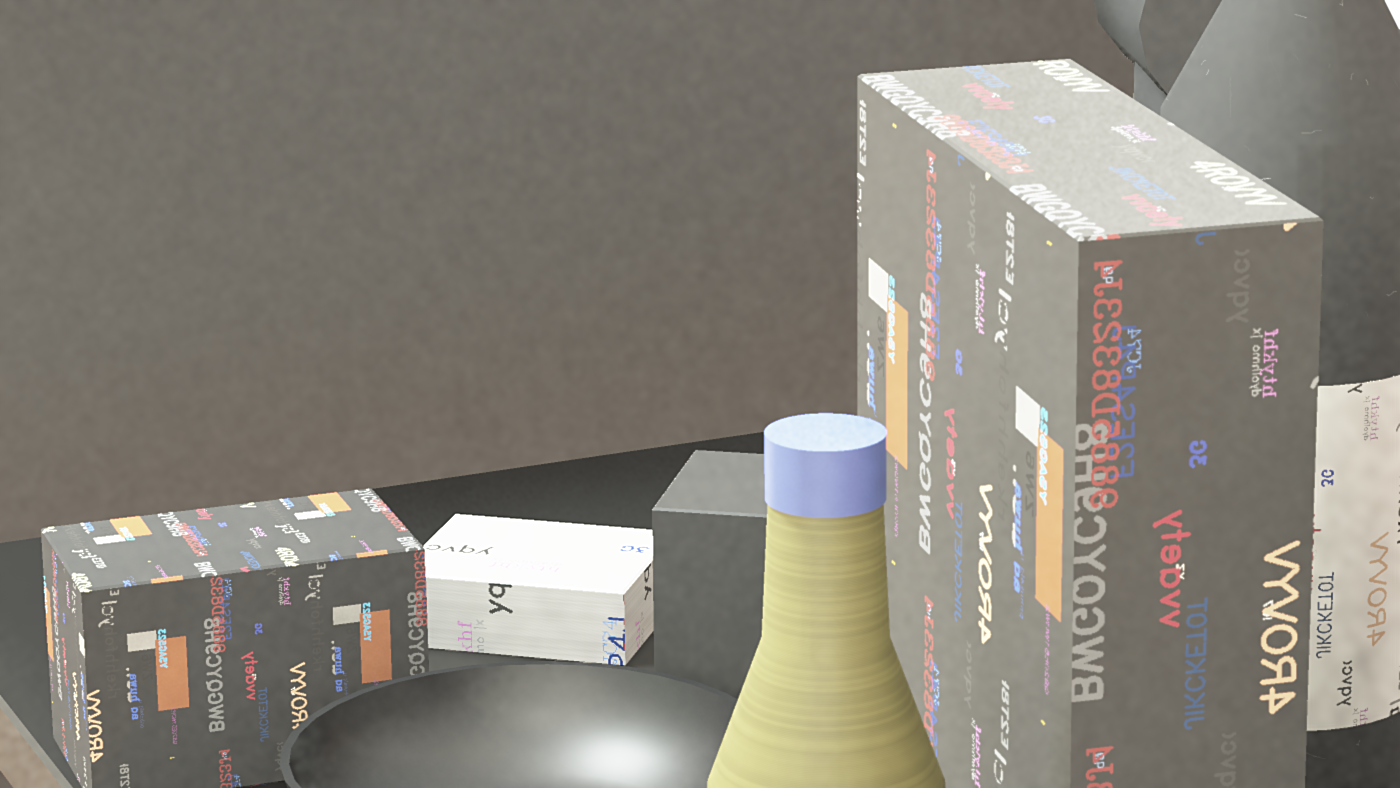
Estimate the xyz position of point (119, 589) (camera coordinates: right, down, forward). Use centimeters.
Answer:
(-19.0, 6.4, 141.5)

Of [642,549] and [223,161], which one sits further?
[223,161]

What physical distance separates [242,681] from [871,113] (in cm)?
36.2

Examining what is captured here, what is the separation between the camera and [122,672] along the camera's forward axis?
1424 millimetres

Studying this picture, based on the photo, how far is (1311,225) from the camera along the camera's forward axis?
3.440ft

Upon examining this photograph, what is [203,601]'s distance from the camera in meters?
1.426

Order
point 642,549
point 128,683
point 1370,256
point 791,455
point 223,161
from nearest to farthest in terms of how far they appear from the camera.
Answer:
point 791,455 < point 1370,256 < point 128,683 < point 642,549 < point 223,161

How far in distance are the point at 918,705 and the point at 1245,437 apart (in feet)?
0.563

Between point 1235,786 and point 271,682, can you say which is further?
point 271,682

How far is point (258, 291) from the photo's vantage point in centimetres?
181.6

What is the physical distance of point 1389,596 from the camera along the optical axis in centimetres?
137.9

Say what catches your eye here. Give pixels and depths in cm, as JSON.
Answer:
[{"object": "box", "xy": [539, 589], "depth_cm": 155.4}]

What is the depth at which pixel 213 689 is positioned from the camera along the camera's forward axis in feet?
4.712

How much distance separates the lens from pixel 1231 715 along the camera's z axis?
108.2 centimetres

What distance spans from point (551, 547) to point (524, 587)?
3.9 cm

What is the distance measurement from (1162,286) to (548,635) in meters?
0.553

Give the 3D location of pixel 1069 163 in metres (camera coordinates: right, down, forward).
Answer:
(0.094, -0.059, 1.102)

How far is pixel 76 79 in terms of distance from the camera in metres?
1.759
